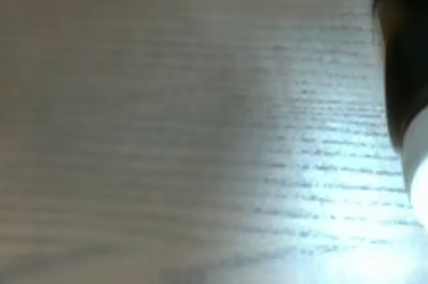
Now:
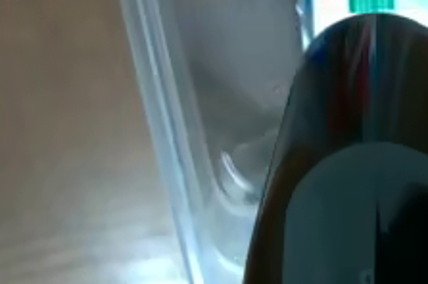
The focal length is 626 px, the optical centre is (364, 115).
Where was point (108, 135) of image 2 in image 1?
out of view
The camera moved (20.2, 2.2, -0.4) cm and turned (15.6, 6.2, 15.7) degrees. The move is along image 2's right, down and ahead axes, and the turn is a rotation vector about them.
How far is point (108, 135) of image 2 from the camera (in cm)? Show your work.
Match in image 1: out of view, so can't triangulate
Depth by eye ≈ 26.9 cm
